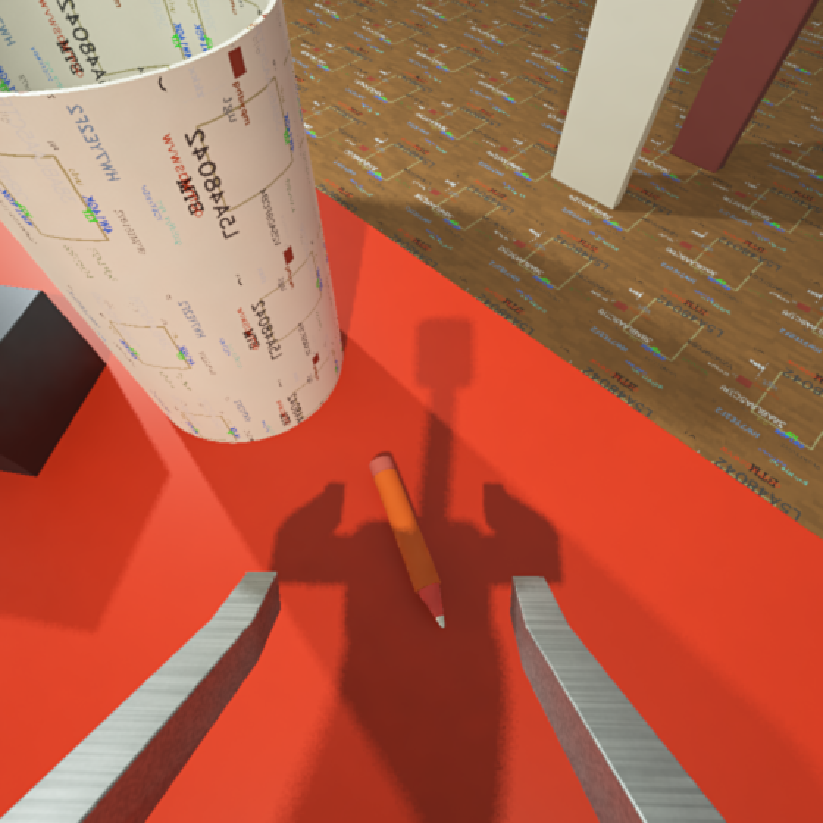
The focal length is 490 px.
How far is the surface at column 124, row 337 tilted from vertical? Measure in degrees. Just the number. 0
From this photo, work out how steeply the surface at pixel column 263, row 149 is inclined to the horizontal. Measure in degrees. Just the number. 90
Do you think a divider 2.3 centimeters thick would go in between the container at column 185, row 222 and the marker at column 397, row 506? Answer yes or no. Yes.
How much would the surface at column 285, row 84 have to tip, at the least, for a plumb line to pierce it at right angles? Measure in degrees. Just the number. 89
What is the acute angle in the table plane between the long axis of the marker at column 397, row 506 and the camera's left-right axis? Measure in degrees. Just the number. 69
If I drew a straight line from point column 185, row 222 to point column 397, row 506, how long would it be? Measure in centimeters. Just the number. 14.9
